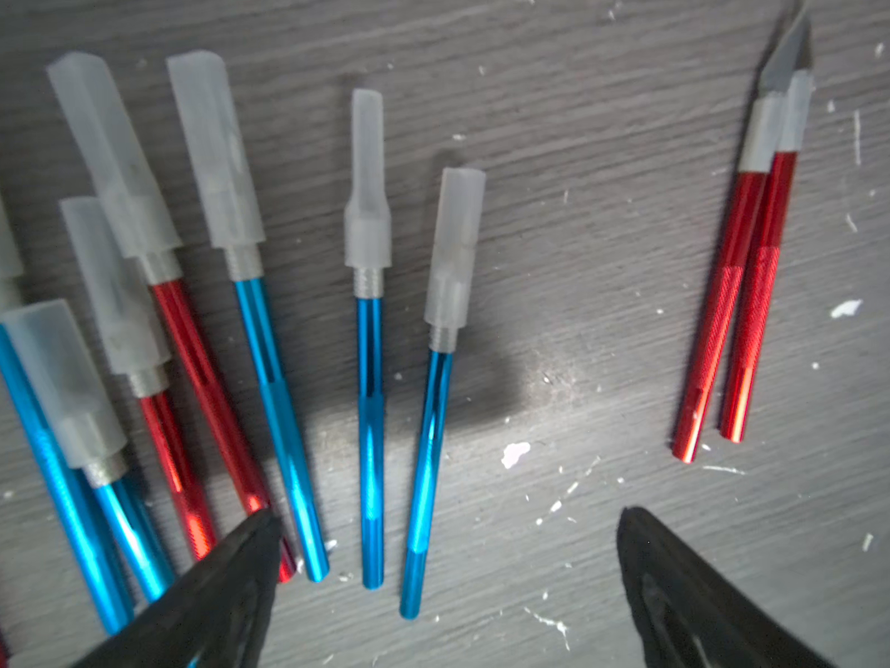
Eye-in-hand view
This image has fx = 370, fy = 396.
Input: At what distance from the camera does the translucent protective cap at (40, 325) appear?
Output: 9.2 cm.
Input: quick check: the translucent protective cap at (40, 325) left or right of the tool tip
Output: Left.
